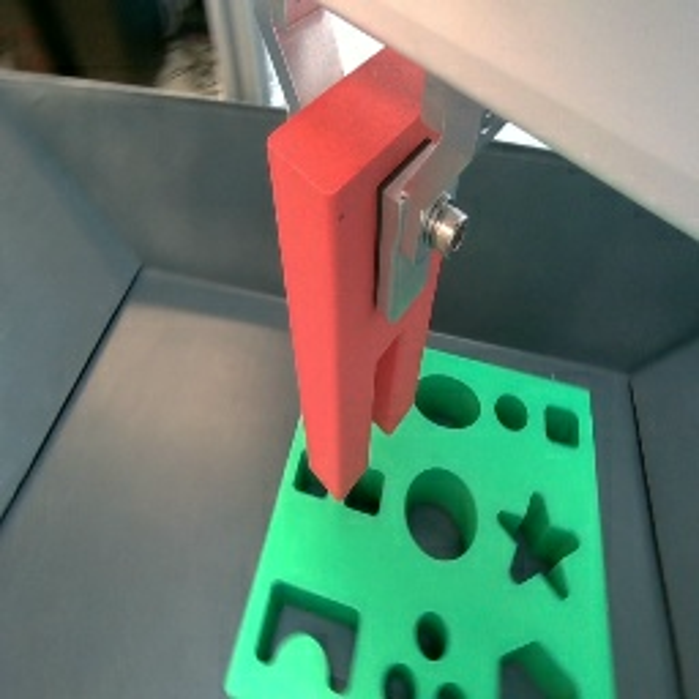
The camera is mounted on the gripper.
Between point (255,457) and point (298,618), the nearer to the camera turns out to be point (298,618).
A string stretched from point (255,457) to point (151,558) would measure 10.2 centimeters.
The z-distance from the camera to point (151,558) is 34.4 centimeters.
